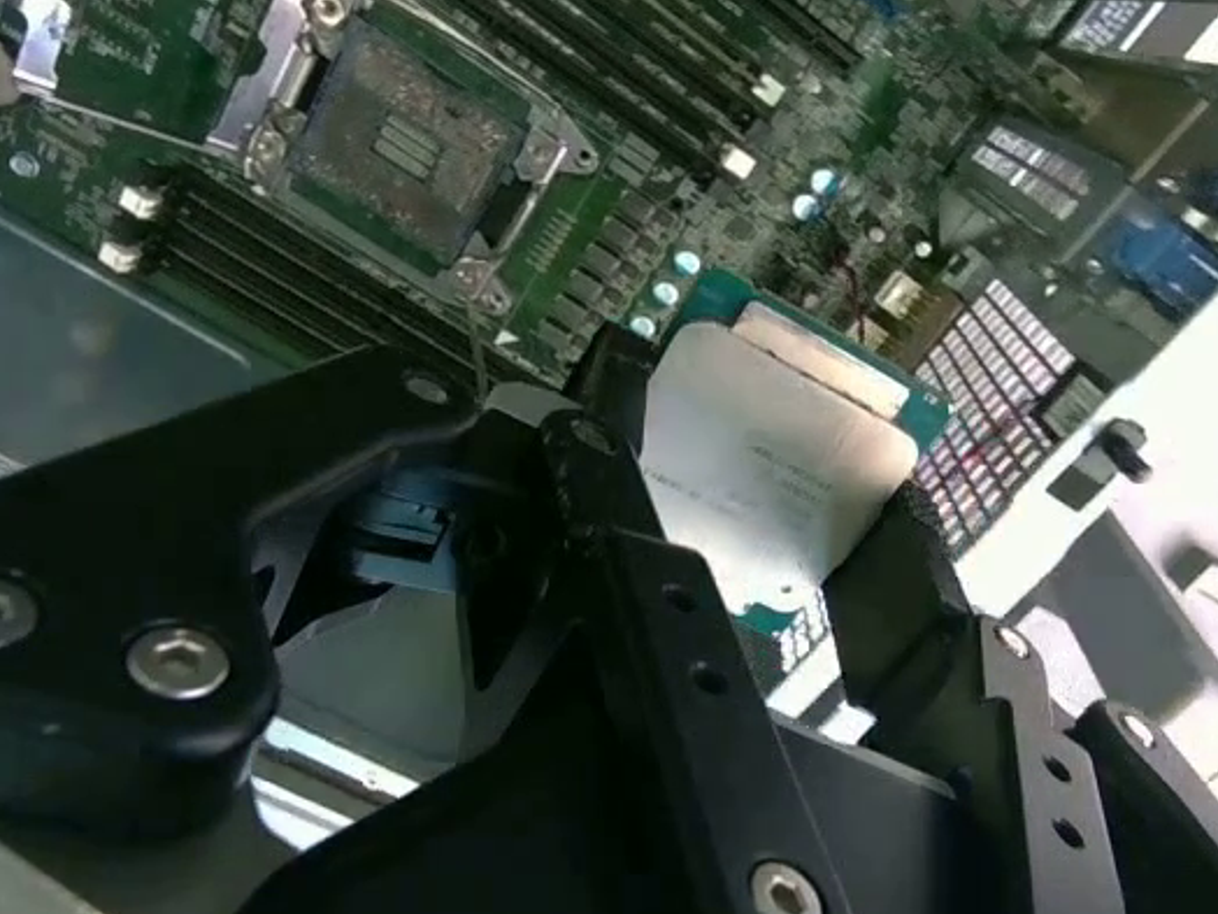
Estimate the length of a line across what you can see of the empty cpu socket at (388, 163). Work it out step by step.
Actual size ≈ 7.6 cm
Endpoints: (338, 243), (464, 45)
Size in pixels = √((464 - 338)² + (243 - 45)²) = 235 px
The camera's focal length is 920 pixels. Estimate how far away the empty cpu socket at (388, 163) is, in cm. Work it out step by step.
Distance = focal length · actual size / size in pixels = 920 · 7.6 / 235 = 29.8 cm
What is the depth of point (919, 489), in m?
0.15
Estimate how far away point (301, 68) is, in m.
0.27
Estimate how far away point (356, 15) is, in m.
0.27
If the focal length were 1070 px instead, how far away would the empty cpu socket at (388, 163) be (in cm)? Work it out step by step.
Distance = focal length · actual size / size in pixels = 1070 · 7.6 / 235 = 34.6 cm
